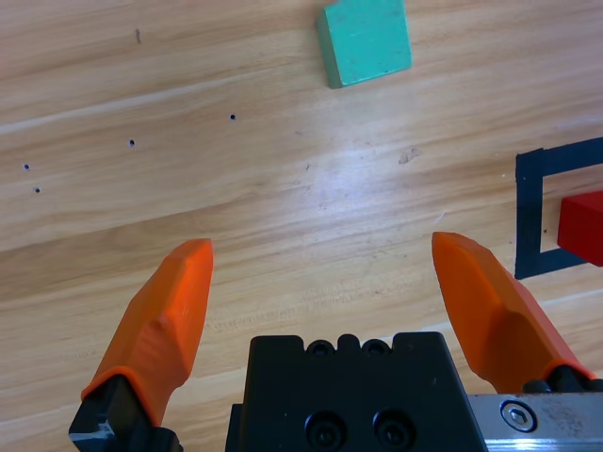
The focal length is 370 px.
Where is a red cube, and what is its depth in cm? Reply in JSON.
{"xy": [581, 227], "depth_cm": 26.5}
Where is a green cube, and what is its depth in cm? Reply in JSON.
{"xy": [365, 40], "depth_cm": 19.1}
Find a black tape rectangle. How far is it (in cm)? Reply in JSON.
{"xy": [529, 212], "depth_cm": 27.8}
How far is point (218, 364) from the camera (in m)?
0.301
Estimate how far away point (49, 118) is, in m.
0.228
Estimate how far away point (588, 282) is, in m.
0.305
